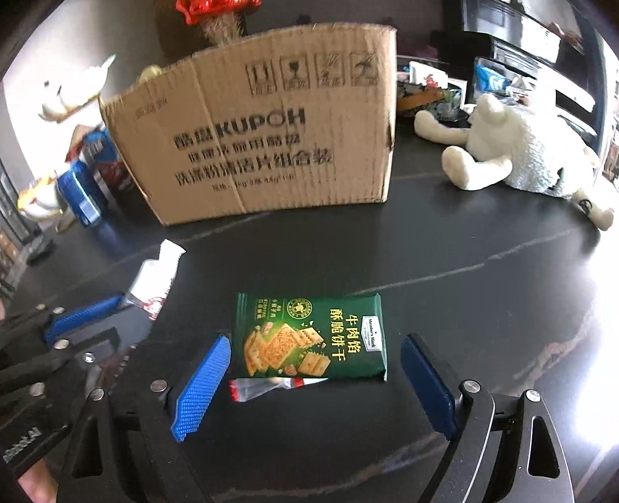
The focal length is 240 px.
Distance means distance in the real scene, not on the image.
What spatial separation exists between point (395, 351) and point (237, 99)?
189mm

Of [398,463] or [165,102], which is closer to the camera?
[398,463]

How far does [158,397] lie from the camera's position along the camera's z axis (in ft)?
0.20

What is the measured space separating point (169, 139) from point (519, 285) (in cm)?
29.9

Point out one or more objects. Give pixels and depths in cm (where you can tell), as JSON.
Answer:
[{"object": "white plush sheep", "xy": [522, 152]}, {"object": "green cracker packet", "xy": [312, 338], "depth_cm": 12.2}, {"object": "table", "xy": [470, 271], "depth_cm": 15.5}, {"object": "open cardboard box", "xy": [264, 144], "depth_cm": 16.6}]

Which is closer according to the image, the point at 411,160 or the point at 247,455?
the point at 247,455

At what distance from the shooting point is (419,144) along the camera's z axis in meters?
0.29

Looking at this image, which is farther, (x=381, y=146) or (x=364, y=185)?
(x=364, y=185)

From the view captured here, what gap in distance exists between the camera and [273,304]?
0.14 meters

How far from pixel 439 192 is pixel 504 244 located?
8.4 centimetres

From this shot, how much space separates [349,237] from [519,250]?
0.16 m

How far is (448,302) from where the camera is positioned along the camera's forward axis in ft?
0.47

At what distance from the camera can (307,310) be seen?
0.440 feet

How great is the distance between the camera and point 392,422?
10.2 centimetres

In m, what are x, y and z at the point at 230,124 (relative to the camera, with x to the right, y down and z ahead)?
(-0.056, -0.091, 0.152)

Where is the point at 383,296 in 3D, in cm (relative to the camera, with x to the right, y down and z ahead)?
(4.9, 2.9, 15.3)

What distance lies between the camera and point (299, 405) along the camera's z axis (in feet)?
0.38

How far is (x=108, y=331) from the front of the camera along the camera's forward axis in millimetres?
75
